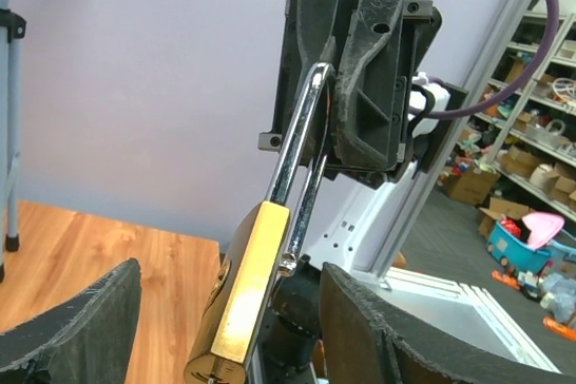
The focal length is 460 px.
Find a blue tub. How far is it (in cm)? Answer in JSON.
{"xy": [510, 251], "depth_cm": 354.8}
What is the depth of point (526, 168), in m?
4.437
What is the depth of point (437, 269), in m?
3.161
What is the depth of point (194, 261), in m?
0.780
